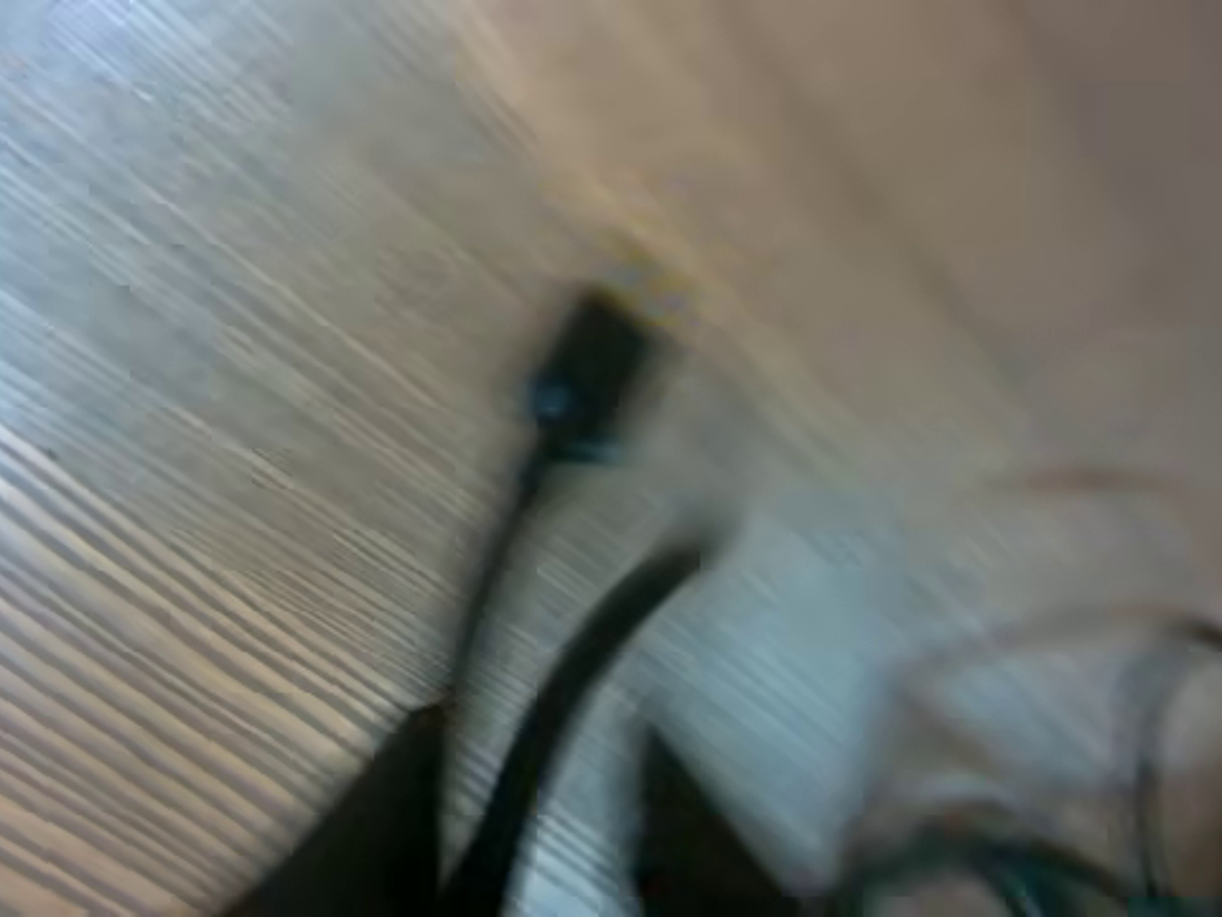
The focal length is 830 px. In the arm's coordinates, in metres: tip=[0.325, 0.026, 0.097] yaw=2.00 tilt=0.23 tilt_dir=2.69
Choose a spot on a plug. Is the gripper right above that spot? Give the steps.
Plug: at (589, 385)
Where the gripper would land: (456, 458)
Offset right in the picture: about 0.032 m
Offset up in the picture: about 0.017 m
Picture right, in the arm's axes = (cos(yaw), sin(yaw)) = (cos(2.00), sin(2.00)) = (-0.416, 0.909)
Picture up, in the arm's axes = (-sin(yaw), cos(yaw)) = (-0.909, -0.416)
Move = offset right * picture right + offset up * picture up = 0.032 * (-0.416, 0.909) + 0.017 * (-0.909, -0.416) = (-0.029, 0.022) m
Goal = tip + move = (0.325, 0.026) + (-0.029, 0.022) = (0.296, 0.048) m
Length of the move = sqrt((-0.029)^2 + 0.022^2) = 0.036 m
Lined up (within 0.02 m)? 0.036 >= 0.02, so no
